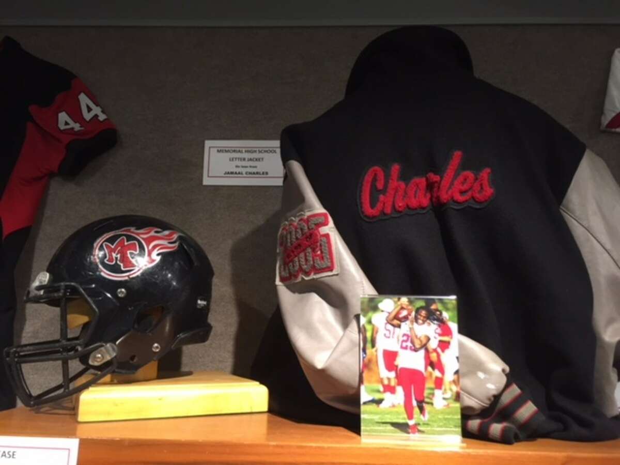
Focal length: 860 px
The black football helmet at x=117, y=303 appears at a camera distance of 131.5 centimetres.
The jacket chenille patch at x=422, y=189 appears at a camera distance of 123.1 centimetres.
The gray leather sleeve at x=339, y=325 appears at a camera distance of 119.8 centimetres.
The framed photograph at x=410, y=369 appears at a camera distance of 111.4 centimetres.
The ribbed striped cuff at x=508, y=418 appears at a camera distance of 113.1 centimetres.
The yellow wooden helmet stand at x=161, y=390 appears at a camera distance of 127.4 centimetres.
